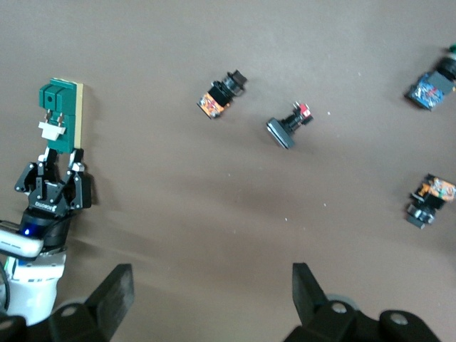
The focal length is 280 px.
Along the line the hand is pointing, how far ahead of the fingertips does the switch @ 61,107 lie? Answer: Approx. 29.4 centimeters.
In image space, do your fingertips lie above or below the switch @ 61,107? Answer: The fingertips appear below the switch @ 61,107 in the frame.
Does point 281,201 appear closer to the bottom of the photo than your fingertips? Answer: No.
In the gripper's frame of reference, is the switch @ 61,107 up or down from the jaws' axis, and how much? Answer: You'd move 13.1 centimeters up.
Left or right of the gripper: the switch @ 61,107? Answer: Left for the switch @ 61,107.
